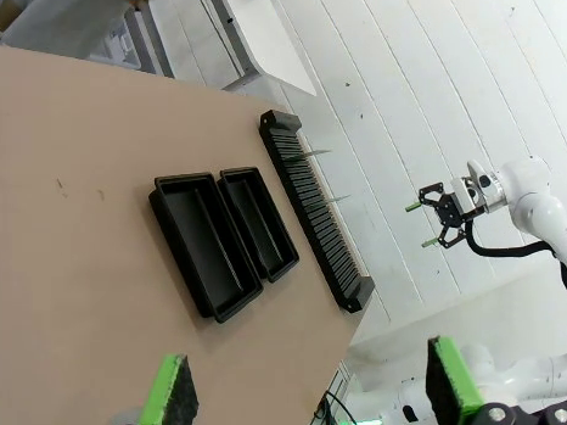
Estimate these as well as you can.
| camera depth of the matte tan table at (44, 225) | 37.3 centimeters |
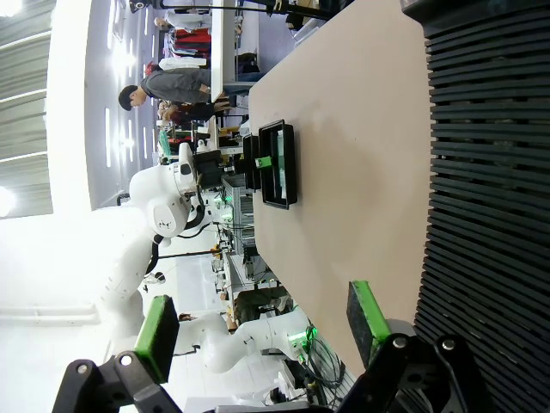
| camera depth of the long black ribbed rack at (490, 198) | 19.7 centimeters |
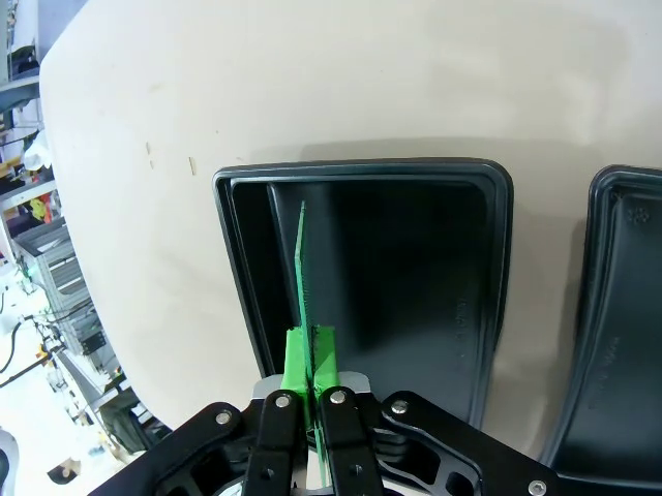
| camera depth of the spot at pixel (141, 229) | 31.2 centimeters |
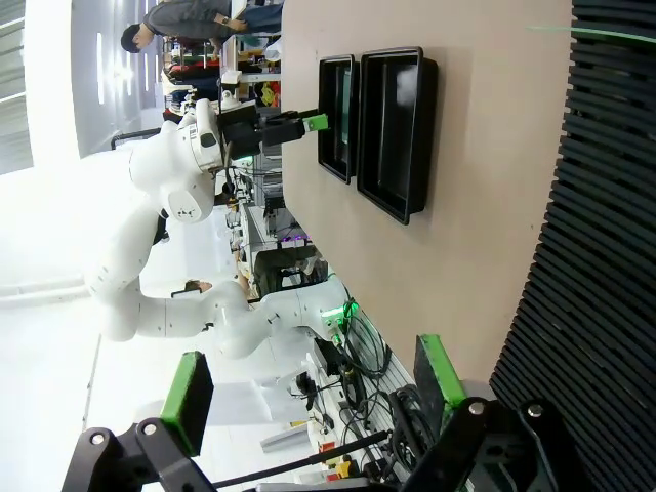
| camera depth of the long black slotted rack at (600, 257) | 18.9 centimeters |
